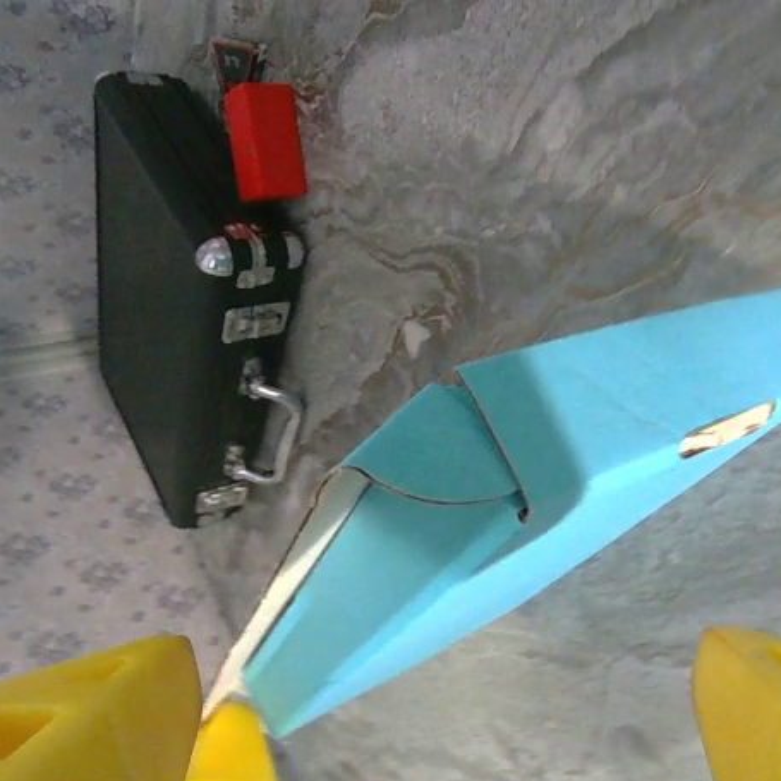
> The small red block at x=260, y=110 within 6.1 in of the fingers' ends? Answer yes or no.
No
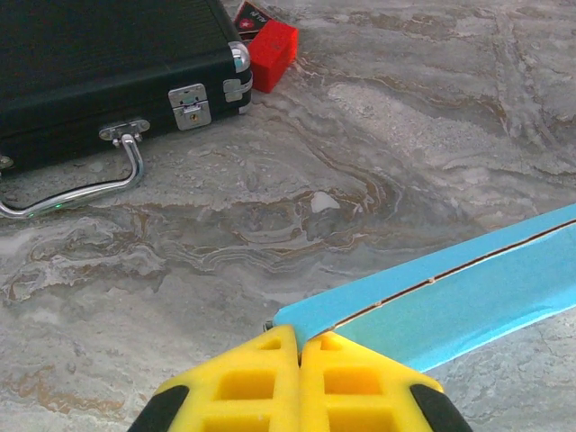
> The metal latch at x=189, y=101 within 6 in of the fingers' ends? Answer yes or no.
No
